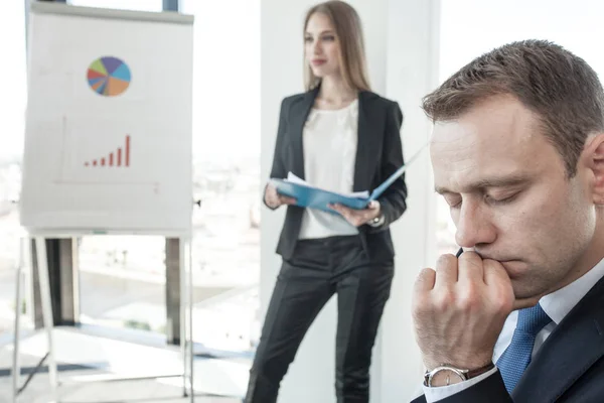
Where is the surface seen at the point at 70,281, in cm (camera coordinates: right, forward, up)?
(-147, 324, -51)

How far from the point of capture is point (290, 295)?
2303 mm

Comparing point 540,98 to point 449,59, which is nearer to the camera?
point 540,98

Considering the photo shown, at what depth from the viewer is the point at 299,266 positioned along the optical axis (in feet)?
7.50

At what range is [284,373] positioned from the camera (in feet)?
7.65

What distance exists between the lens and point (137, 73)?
2.21 m

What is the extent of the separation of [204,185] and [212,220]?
23 cm

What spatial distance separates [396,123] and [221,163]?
1.10m

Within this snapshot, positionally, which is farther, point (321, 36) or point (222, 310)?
point (222, 310)

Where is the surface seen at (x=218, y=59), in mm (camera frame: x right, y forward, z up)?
(-465, 2850, 793)

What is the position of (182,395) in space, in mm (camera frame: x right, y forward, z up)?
(-645, 2750, -1048)

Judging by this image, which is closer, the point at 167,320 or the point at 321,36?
the point at 321,36

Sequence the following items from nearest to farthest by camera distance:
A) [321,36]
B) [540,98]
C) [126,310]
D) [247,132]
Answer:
[540,98] < [321,36] < [247,132] < [126,310]

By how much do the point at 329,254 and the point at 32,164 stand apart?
1330mm

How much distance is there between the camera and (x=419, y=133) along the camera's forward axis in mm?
2301

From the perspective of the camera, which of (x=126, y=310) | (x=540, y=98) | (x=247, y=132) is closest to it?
(x=540, y=98)

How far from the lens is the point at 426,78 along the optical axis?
2.28 m

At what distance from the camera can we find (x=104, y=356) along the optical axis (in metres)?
3.18

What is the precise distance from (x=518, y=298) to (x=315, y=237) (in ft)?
4.70

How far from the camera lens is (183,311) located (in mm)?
2443

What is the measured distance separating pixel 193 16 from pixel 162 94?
37 cm

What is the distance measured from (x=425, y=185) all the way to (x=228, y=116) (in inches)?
46.9

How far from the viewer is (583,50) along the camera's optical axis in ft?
6.88
